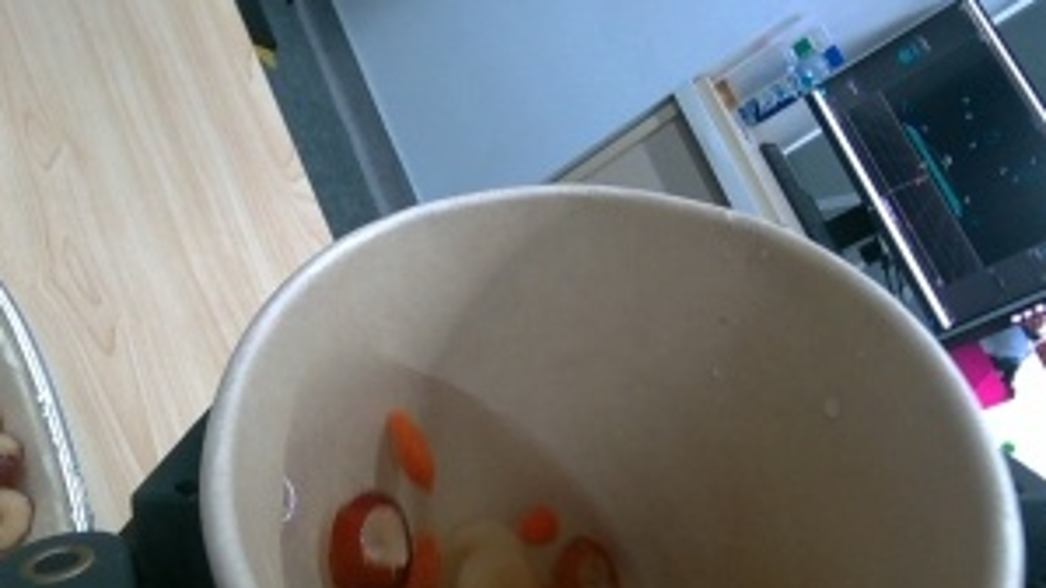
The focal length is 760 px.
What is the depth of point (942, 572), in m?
0.07
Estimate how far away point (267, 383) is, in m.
0.08
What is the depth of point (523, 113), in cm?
158.5
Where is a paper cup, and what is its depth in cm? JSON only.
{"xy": [736, 372], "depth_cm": 10.2}
